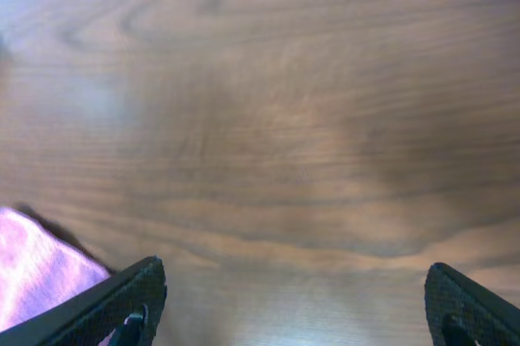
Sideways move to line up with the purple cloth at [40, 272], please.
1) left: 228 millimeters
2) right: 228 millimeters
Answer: 1) left: 228 millimeters
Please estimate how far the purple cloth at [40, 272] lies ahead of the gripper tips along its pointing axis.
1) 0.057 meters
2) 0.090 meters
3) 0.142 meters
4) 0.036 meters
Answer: 3) 0.142 meters
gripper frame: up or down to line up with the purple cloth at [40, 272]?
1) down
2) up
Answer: 1) down
